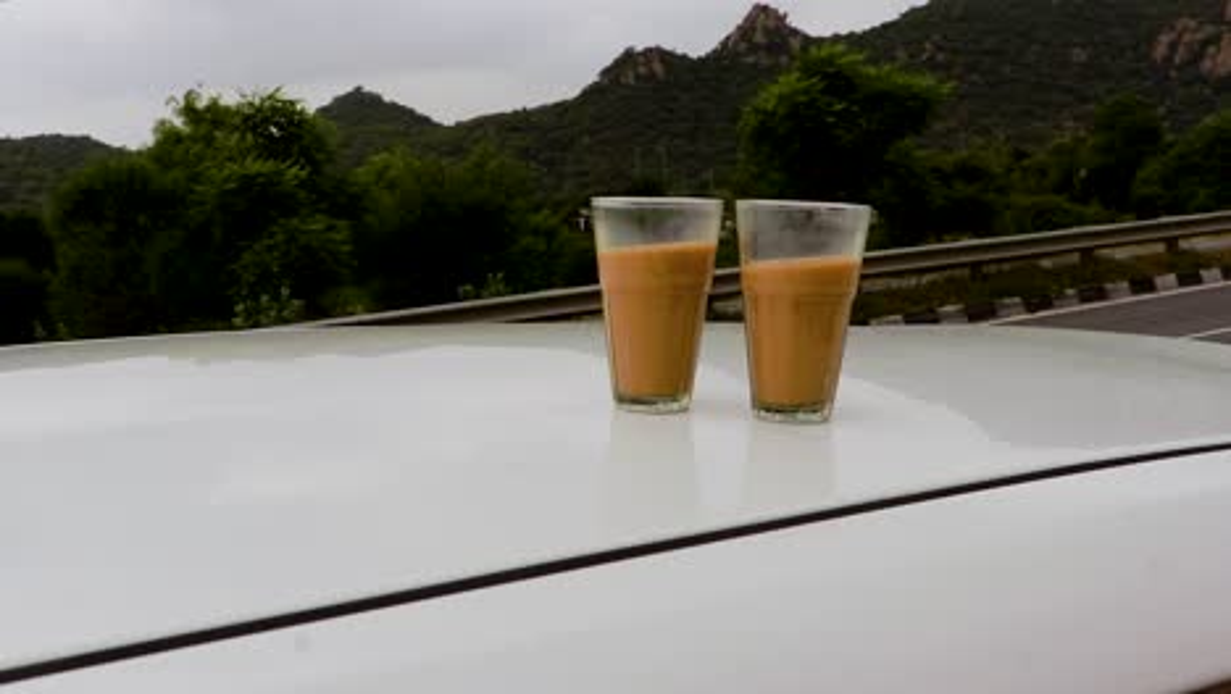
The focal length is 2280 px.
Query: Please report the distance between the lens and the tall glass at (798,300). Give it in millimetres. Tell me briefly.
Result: The camera is separated from the tall glass at (798,300) by 1231 millimetres.
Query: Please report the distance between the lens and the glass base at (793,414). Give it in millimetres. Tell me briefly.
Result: The camera is separated from the glass base at (793,414) by 1221 millimetres.
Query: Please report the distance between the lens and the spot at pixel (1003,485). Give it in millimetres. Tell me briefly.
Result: The camera is separated from the spot at pixel (1003,485) by 1170 millimetres.
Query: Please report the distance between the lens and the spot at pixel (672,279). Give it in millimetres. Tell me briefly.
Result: The camera is separated from the spot at pixel (672,279) by 1237 millimetres.
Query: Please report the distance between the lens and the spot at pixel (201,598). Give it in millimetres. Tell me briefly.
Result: The camera is separated from the spot at pixel (201,598) by 1121 millimetres.
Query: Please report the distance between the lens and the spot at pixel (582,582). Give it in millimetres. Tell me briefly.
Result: The camera is separated from the spot at pixel (582,582) by 1131 millimetres.
